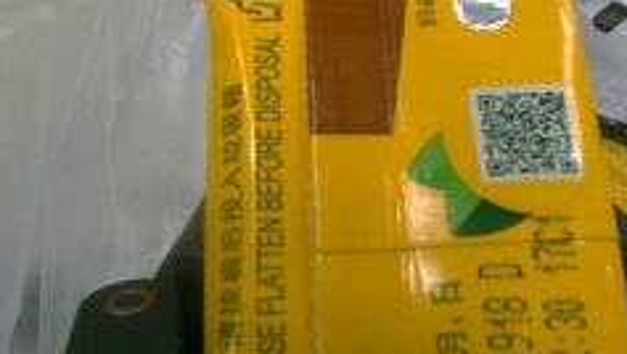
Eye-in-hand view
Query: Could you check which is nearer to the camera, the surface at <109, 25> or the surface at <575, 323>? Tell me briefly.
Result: The surface at <575, 323> is the nearer one.
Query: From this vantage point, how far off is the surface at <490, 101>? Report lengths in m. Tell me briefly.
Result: Roughly 0.070 meters from the viewpoint.
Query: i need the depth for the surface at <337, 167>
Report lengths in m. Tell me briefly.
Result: About 0.071 meters from the camera.
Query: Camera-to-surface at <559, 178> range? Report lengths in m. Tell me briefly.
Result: Looks like 0.067 meters.
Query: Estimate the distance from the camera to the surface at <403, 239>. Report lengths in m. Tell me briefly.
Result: Around 0.068 meters.
